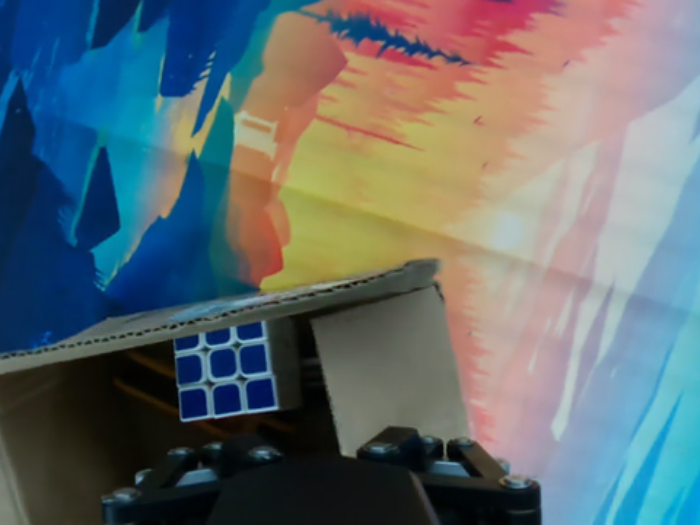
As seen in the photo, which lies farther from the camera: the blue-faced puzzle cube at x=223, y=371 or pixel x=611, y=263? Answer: Looks like pixel x=611, y=263.
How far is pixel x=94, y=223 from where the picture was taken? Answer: Maybe 42.6 centimetres.
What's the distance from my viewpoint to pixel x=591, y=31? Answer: I'd say 40.3 centimetres.
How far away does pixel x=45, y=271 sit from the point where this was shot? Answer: That's 42.9 centimetres.
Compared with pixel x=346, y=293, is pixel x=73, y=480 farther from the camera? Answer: yes
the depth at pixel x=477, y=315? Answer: The camera is 42.0 centimetres from pixel x=477, y=315.
